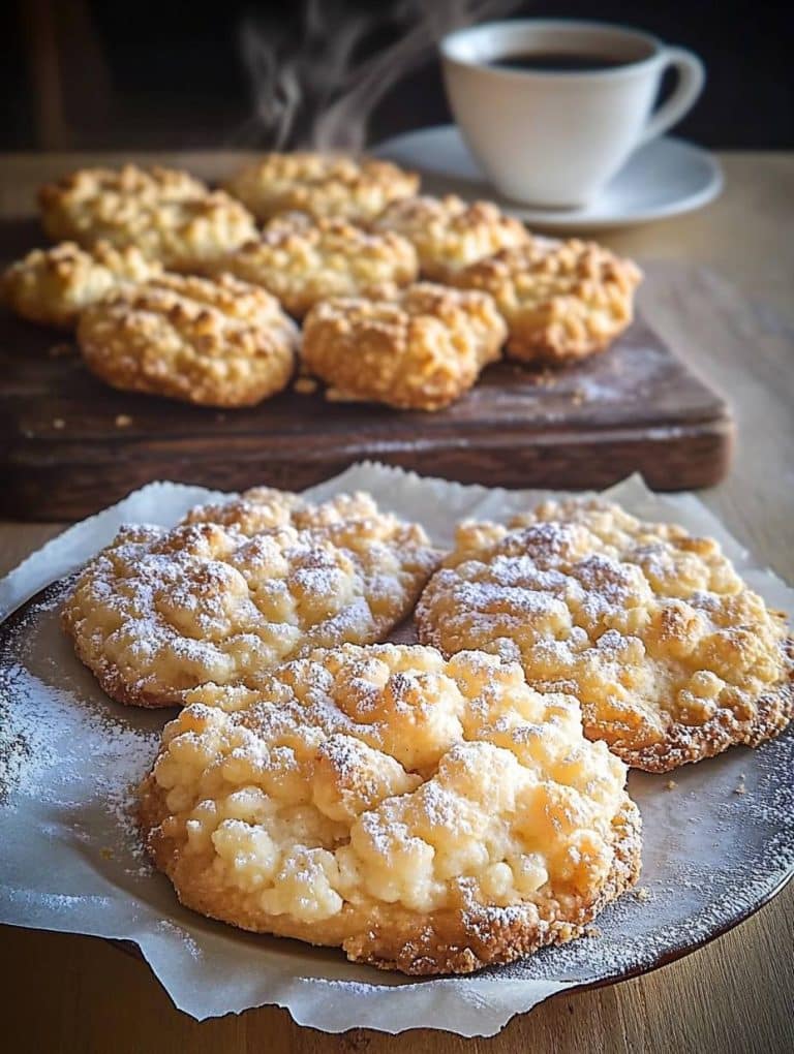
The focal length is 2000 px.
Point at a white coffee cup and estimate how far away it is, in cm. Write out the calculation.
Position in the image: (561, 106)
Edge pixels: (454, 111), (698, 94)
Span in the image = √((698 − 454)² + (111 − 94)²) = 245 px
True span ≈ 9.8 cm
Distance from the camera = focal length × true span ÷ span in the image = 2000 × 9.8 ÷ 245 = 80.0 cm
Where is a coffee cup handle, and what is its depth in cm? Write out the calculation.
Position in the image: (679, 93)
Edge pixels: (646, 142), (693, 53)
Span in the image = √((693 − 646)² + (142 − 53)²) = 101 px
True span ≈ 4.1 cm
Distance from the camera = focal length × true span ÷ span in the image = 2000 × 4.1 ÷ 101 = 81.2 cm
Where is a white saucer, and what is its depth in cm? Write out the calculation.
Position in the image: (616, 207)
Edge pixels: (375, 153), (718, 194)
Span in the image = √((718 − 375)² + (194 − 153)²) = 345 px
True span ≈ 14.7 cm
Distance from the camera = focal length × true span ÷ span in the image = 2000 × 14.7 ÷ 345 = 85.2 cm
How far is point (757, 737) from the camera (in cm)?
53.3
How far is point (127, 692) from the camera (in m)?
0.543
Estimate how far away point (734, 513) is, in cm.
65.5
